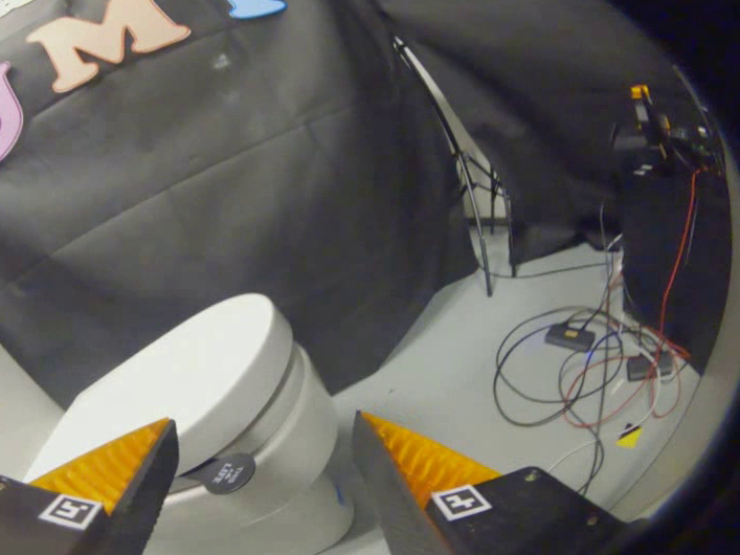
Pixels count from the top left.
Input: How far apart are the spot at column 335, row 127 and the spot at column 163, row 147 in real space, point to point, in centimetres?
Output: 39.3
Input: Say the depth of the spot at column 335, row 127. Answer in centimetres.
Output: 72.9
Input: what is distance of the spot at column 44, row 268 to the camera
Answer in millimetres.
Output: 522
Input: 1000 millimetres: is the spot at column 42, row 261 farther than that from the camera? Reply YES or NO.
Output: NO
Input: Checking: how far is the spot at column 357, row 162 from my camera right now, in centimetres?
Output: 77.1
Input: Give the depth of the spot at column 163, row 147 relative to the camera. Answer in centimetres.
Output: 60.3
